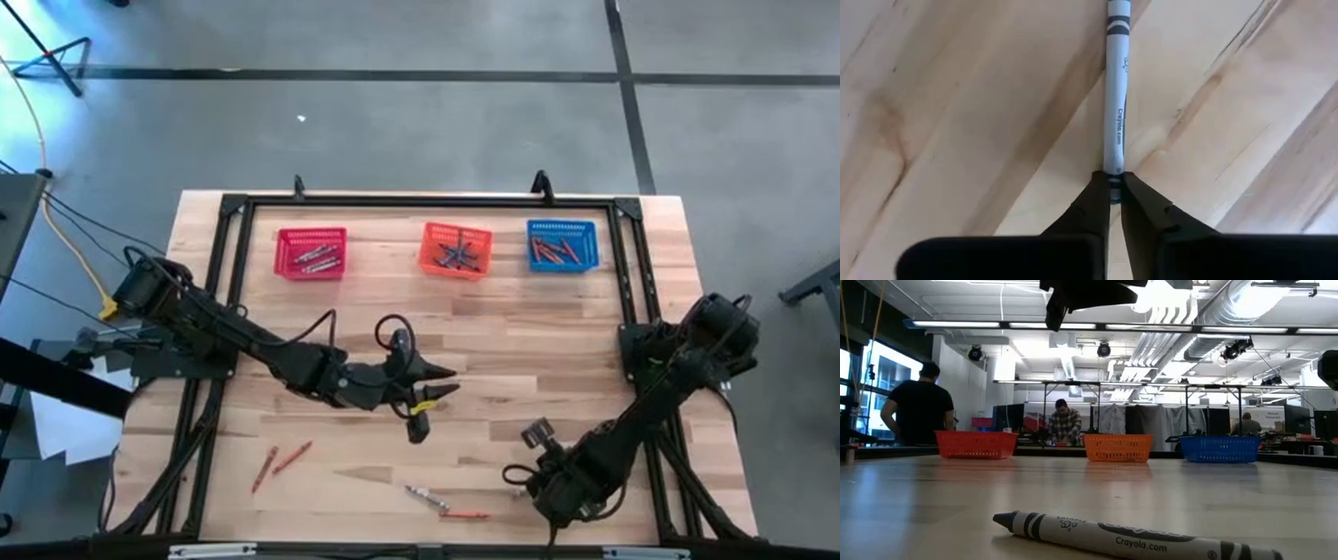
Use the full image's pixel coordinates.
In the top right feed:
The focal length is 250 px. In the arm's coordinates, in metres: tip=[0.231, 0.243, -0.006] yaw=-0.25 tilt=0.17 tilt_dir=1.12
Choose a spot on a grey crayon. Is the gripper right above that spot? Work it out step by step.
Grey crayon: pixel (1117, 101)
Going straight down, the gripper lands at: (1118, 179)
Error right in the picture ≈ -0.002 m
Error up in the picture ≈ 0.035 m
Picture right, in the arm's axes = (cos(yaw), sin(yaw)) = (cos(-0.25), sin(-0.25)) = (0.969, -0.247)
Picture up, in the arm's axes = (-sin(yaw), cos(yaw)) = (0.247, 0.969)
Move = error right × picture right + error up × picture up = -0.002 × (0.969, -0.247) + 0.035 × (0.247, 0.969) = (0.007, 0.034) m
Target = tip + move = (0.231, 0.243) + (0.007, 0.034) = (0.238, 0.277) m
Length of the move = √(0.007² + 0.034²) = 0.035 m
Lined up (within 0.02 m)? 0.035 ≥ 0.02, so no
